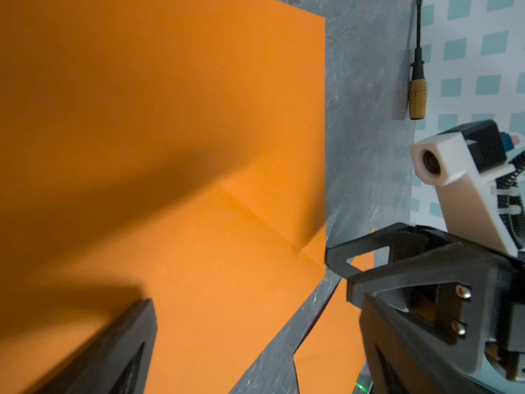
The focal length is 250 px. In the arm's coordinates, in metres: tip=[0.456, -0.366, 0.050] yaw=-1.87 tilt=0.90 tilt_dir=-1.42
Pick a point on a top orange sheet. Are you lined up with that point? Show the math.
Top orange sheet: pixel (109, 92)
Where the gripper would land, going straight down: (200, 284)
Gap right in the picture ≈ -0.035 m
Gap up in the picture ≈ 0.077 m
Picture right, in the arm's axes = (cos(yaw), sin(yaw)) = (cos(-1.87), sin(-1.87)) = (-0.295, -0.956)
Picture up, in the arm's axes = (-sin(yaw), cos(yaw)) = (0.956, -0.295)
Move = gap right × picture right + gap up × picture up = -0.035 × (-0.295, -0.956) + 0.077 × (0.956, -0.295) = (0.084, 0.011) m
Target = tip + move = (0.456, -0.366) + (0.084, 0.011) = (0.540, -0.355) m
Length of the move = √(0.084² + 0.011²) = 0.085 m
Lined up (within 0.02 m)? 0.085 ≥ 0.02, so no
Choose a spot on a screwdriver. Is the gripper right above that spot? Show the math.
Screwdriver: pixel (418, 84)
Where the gripper would land, going straight down: (200, 284)
Gap right in the picture ≈ 0.381 m
Gap up in the picture ≈ 0.141 m
Picture right, in the arm's axes = (cos(yaw), sin(yaw)) = (cos(-1.87), sin(-1.87)) = (-0.295, -0.956)
Picture up, in the arm's axes = (-sin(yaw), cos(yaw)) = (0.956, -0.295)
Move = gap right × picture right + gap up × picture up = 0.381 × (-0.295, -0.956) + 0.141 × (0.956, -0.295) = (0.022, -0.406) m
Target = tip + move = (0.456, -0.366) + (0.022, -0.406) = (0.478, -0.772) m
Length of the move = √(0.022² + (-0.406)²) = 0.407 m
Lined up (within 0.02 m)? 0.407 ≥ 0.02, so no
